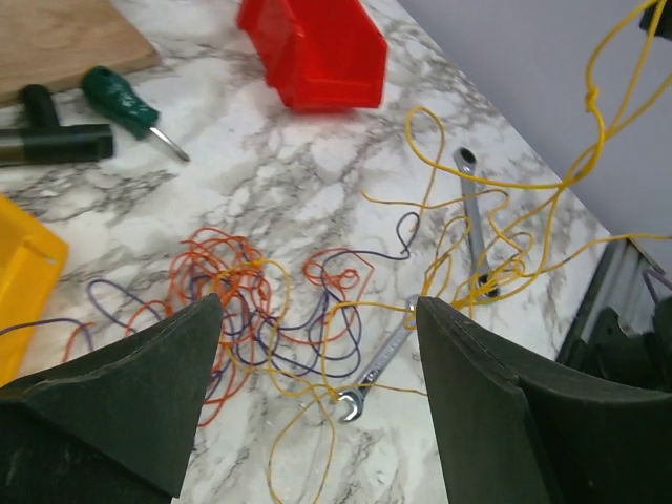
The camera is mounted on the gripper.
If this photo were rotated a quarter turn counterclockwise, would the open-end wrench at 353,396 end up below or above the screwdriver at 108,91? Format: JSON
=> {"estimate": "above"}
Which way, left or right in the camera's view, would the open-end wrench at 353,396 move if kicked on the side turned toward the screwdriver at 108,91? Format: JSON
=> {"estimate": "right"}
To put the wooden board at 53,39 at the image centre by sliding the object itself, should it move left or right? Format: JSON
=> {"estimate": "right"}
